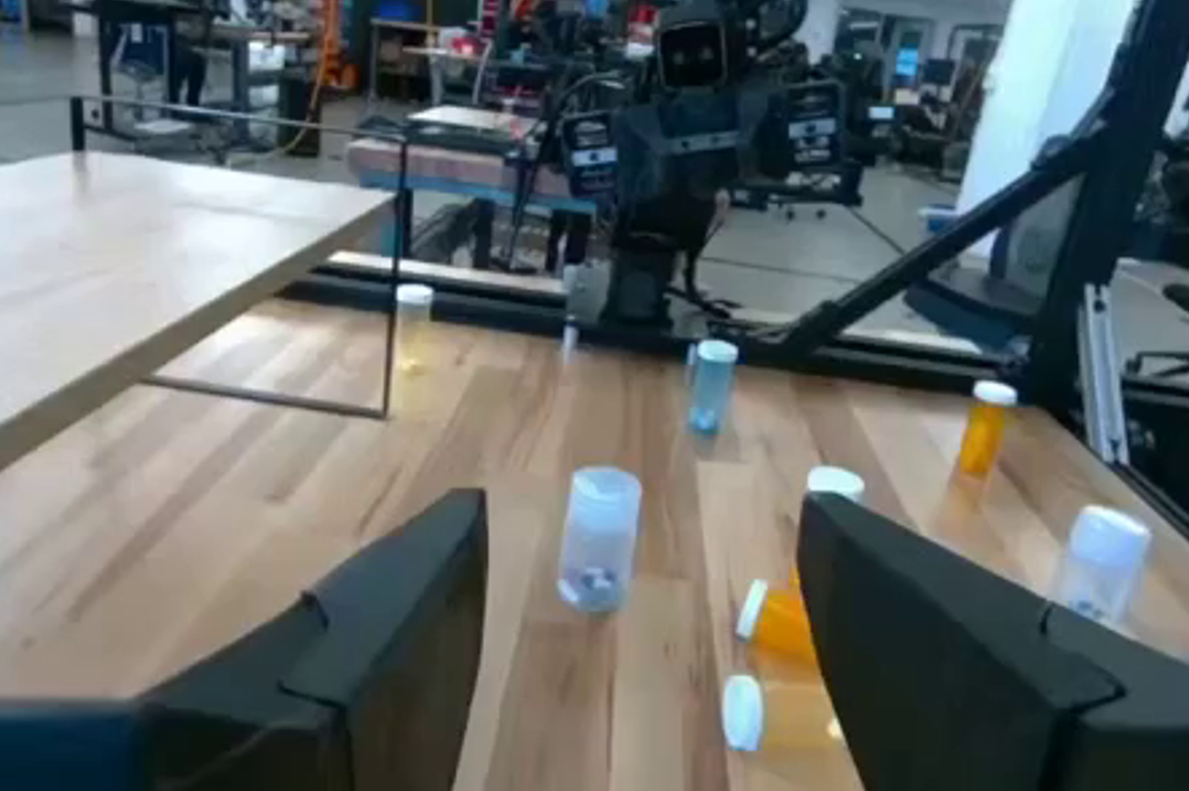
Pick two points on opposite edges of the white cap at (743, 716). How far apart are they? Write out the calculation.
True size ~ 2.6 cm
Edge pixels: (743, 677), (743, 749)
Size in pixels = 749 - 677 = 72 px
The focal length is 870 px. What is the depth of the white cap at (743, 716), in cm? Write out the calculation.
Distance = focal length * true size / size in pixels = 870 * 2.6 / 72 = 31.4 cm
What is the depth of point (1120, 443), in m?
0.658
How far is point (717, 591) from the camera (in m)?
0.432
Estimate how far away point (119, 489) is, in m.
0.447
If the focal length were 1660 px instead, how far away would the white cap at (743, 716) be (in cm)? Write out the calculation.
Distance = focal length * true size / size in pixels = 1660 * 2.6 / 72 = 59.9 cm
